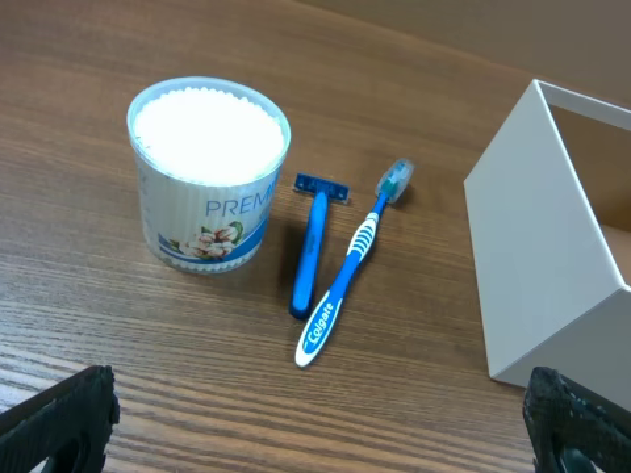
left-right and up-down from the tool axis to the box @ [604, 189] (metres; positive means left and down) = -0.235, 0.048
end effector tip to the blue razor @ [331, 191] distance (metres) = 0.229
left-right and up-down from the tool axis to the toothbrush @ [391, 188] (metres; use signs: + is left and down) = -0.050, 0.035
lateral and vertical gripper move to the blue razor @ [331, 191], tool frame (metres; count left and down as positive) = -0.006, 0.036
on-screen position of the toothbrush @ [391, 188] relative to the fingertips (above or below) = above
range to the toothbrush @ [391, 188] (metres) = 0.319
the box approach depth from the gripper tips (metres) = 0.267
